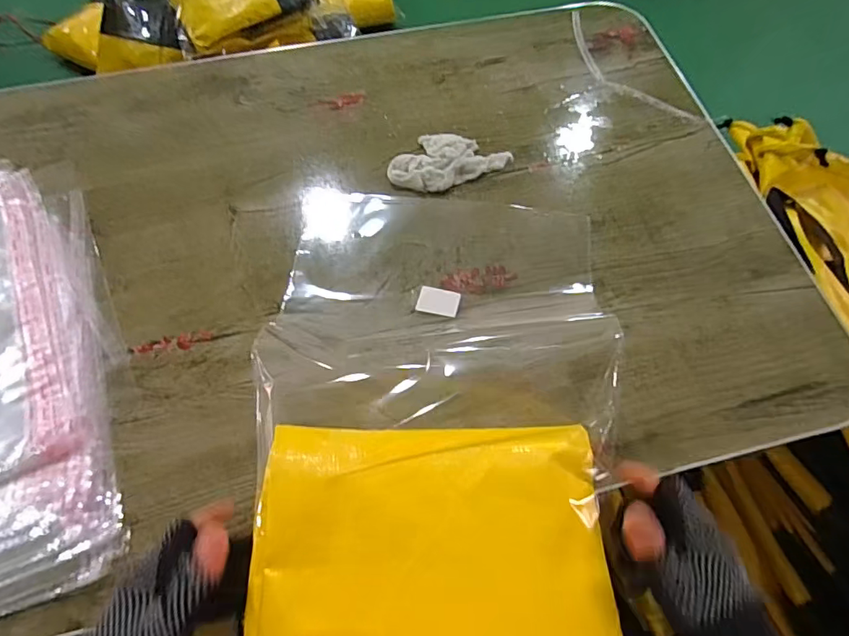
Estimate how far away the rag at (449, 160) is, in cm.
53.7
